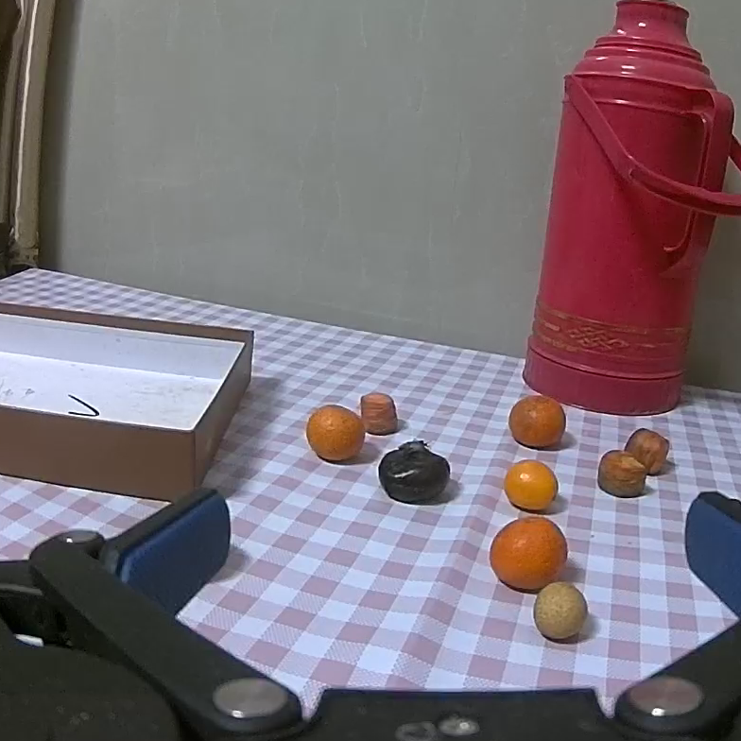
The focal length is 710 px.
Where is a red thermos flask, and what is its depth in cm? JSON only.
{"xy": [647, 142], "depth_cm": 55.7}
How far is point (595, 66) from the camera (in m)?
0.58
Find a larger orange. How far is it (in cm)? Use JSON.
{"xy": [526, 556], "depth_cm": 33.5}
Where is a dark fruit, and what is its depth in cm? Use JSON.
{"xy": [411, 471], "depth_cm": 41.9}
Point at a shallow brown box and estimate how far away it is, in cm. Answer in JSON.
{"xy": [2, 386], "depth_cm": 47.7}
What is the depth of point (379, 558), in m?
0.36
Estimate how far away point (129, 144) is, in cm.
84.9
